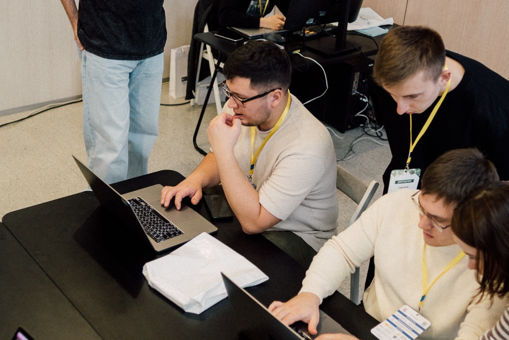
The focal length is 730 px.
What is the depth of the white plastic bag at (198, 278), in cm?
221.2
